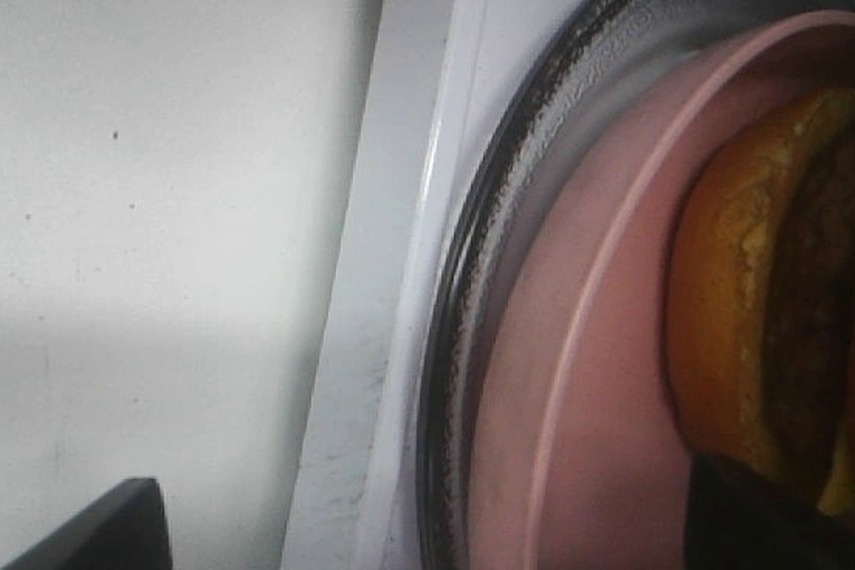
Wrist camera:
Is the strip of image to the left of the pink plate located at (587, 442) narrower than the strip to its right? -> No
Which border of the frame, left or right, lies furthest from the burger located at (765, 318)? -> Left
Does hugging the left side of the frame give more or less clearance from the pink plate located at (587, 442) than hugging the right side? -> More
